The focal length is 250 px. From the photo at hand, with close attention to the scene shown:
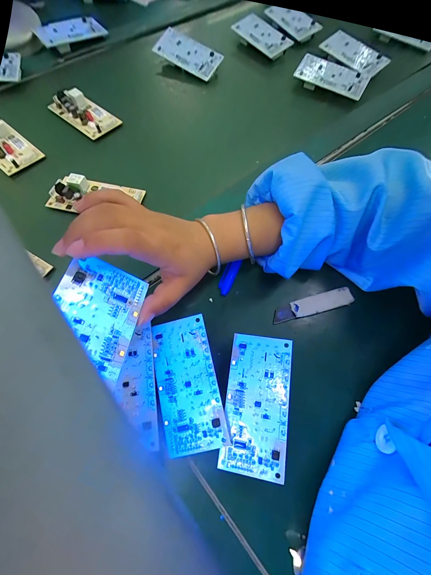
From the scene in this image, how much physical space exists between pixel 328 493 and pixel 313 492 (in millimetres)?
31

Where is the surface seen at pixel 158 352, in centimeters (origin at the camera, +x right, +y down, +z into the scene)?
(-5.4, 6.2, 23.9)

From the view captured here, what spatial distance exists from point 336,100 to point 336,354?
1.334ft

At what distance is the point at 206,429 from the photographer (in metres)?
0.216

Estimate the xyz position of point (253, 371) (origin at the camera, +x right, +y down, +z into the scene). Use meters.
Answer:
(0.035, 0.079, 0.233)

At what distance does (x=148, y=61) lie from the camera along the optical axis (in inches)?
17.16

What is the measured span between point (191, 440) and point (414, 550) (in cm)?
15.2

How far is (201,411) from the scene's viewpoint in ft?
0.721

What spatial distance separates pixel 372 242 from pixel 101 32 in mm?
586

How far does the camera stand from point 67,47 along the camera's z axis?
435 mm

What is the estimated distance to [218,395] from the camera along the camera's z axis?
22.0 centimetres

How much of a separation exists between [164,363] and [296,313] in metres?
0.148

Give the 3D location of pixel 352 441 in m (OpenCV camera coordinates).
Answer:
(0.113, 0.128, 0.207)

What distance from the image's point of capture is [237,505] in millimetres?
214

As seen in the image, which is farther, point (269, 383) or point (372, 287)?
point (372, 287)

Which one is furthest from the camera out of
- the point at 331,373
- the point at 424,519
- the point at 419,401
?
the point at 331,373

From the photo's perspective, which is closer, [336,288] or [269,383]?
[269,383]

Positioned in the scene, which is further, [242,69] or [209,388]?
[242,69]

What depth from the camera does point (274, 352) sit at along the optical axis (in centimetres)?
23.5

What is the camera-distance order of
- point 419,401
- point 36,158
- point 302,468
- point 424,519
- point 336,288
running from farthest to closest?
point 36,158, point 336,288, point 302,468, point 419,401, point 424,519

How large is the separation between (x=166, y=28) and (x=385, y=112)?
0.416 meters

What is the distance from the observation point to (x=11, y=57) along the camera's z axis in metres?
0.399

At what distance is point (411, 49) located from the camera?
1.623 feet
